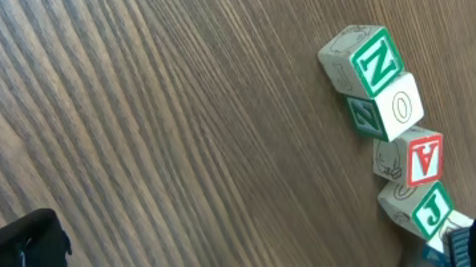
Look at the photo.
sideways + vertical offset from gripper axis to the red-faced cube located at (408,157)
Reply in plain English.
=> To center the red-faced cube located at (408,157) on the tool axis, the gripper moves 7.9 cm to the right and 7.9 cm down.
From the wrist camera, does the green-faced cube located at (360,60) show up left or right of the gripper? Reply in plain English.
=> Aligning the TCP with the green-faced cube located at (360,60) requires a shift to the right.
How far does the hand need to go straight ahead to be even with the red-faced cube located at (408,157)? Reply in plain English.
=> Projected onto the approach axis, the distance from the fingertips to the red-faced cube located at (408,157) comes to 13.5 cm.
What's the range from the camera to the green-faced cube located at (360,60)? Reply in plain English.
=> The estimated depth of the green-faced cube located at (360,60) from the camera is 22.5 cm.
